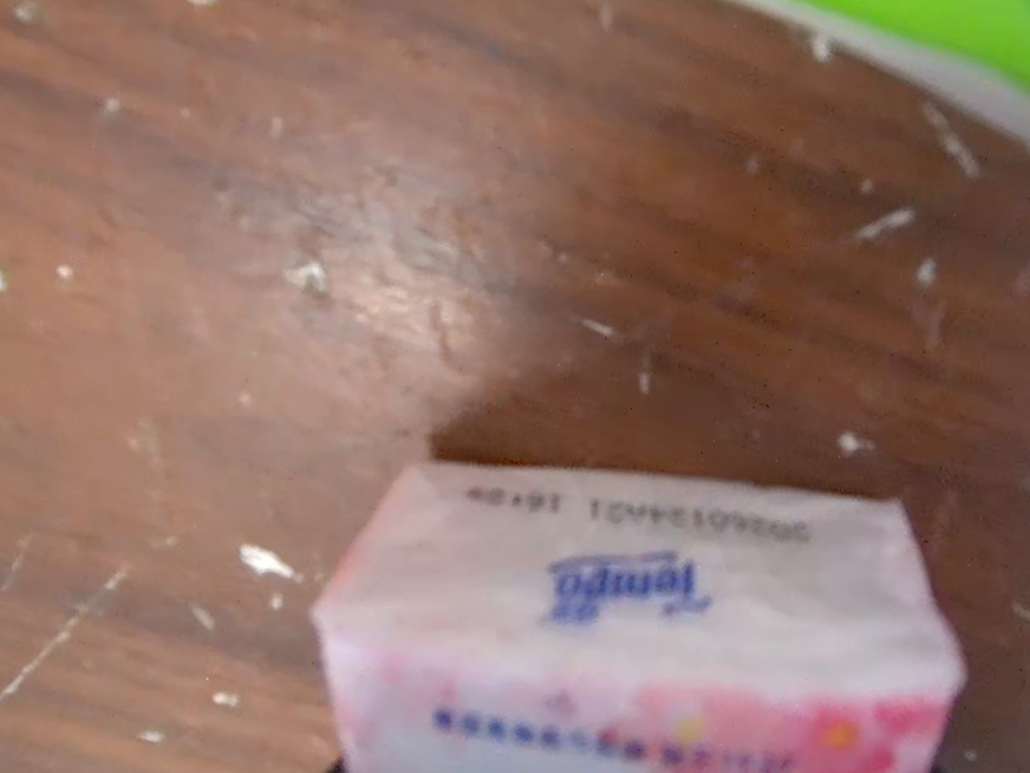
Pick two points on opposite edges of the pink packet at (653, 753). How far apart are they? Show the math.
Physical size ≈ 5.1 cm
Endpoints: (340, 753), (936, 753)
Apparent size = 936 - 340 = 596 px
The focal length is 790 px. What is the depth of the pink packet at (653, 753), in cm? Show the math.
Depth = focal length × physical size / apparent size = 790 × 5.1 / 596 = 6.8 cm
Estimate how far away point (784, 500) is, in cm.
8.3
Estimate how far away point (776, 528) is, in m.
0.079
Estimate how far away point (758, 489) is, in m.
0.085
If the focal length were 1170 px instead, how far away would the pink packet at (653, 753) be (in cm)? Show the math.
Depth = focal length × physical size / apparent size = 1170 × 5.1 / 596 = 10.0 cm
